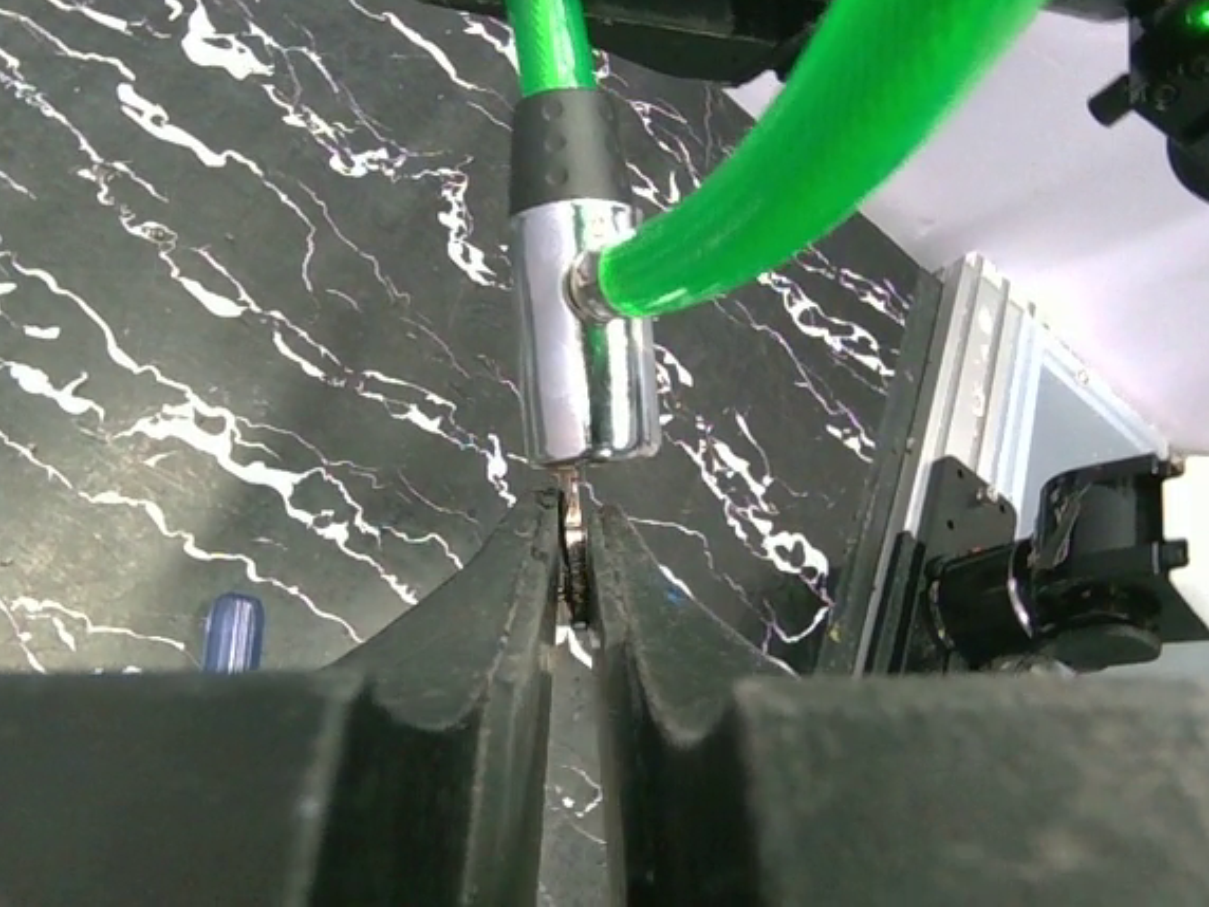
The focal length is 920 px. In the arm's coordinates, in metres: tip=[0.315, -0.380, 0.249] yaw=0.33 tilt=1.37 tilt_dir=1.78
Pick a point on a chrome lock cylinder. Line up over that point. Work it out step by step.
Chrome lock cylinder: at (588, 326)
Spot straight below the gripper: (569, 516)
Offset right in the picture: about -0.010 m (measured parallel to the ground, though from here the point appears right of the landing spot)
Offset up in the picture: about 0.020 m
Picture right, in the arm's axes = (cos(yaw), sin(yaw)) = (cos(0.33), sin(0.33)) = (0.946, 0.324)
Picture up, in the arm's axes = (-sin(yaw), cos(yaw)) = (-0.324, 0.946)
Move = offset right * picture right + offset up * picture up = -0.010 * (0.946, 0.324) + 0.020 * (-0.324, 0.946) = (-0.016, 0.016) m
Target = tip + move = (0.315, -0.380) + (-0.016, 0.016) = (0.299, -0.364) m
Length of the move = sqrt((-0.016)^2 + 0.016^2) = 0.023 m
Lined up already (within 0.02 m)? 0.023 >= 0.02, so no
